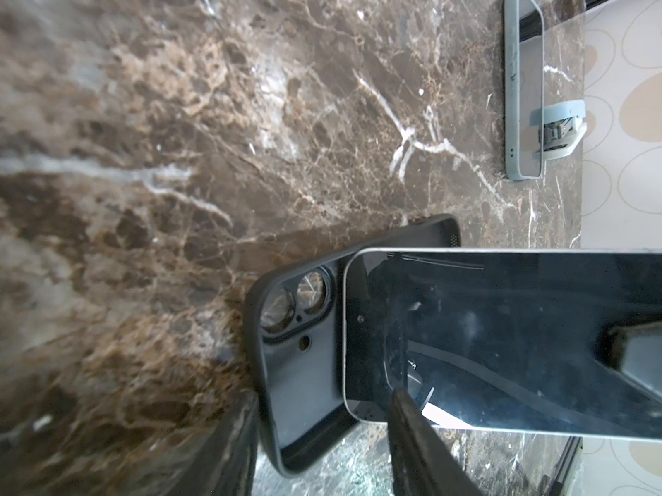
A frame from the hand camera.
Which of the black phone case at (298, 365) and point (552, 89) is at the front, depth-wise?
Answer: black phone case at (298, 365)
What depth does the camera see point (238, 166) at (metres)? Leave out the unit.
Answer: 0.095
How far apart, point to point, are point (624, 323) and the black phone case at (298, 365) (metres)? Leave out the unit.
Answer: 0.127
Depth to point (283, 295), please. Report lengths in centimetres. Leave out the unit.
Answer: 10.7
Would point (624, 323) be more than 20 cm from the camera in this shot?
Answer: no
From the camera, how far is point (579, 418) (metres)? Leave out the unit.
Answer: 0.115
